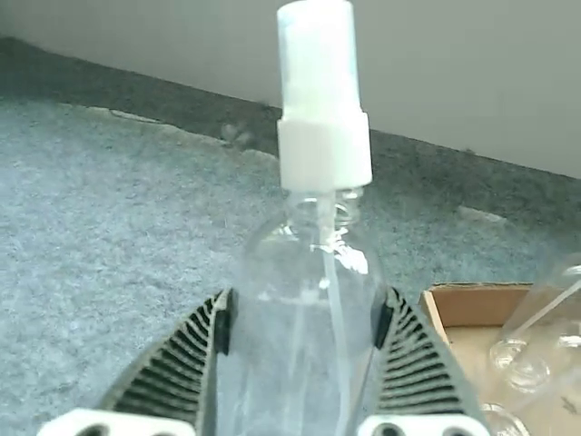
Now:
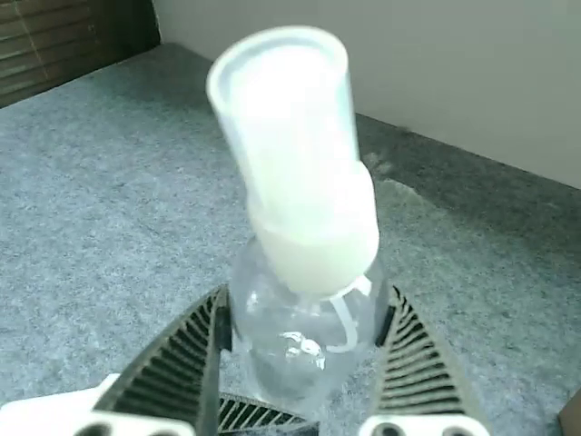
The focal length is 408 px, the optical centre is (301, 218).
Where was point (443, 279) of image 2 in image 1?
hidden
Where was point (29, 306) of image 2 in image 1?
out of view
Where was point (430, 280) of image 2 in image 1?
hidden
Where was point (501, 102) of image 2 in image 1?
hidden
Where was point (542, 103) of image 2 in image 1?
[374, 63]
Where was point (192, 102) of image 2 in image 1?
[31, 95]
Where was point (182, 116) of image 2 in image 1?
[20, 109]
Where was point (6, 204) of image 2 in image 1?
out of view
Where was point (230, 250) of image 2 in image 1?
[80, 235]
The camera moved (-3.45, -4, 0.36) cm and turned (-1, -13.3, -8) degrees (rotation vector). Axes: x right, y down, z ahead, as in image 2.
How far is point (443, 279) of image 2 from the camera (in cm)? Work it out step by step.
In image 1: hidden, so can't triangulate
Estimated depth ≈ 33.8 cm
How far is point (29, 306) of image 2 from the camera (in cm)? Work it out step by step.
In image 1: out of view, so can't triangulate
Estimated depth ≈ 32.9 cm
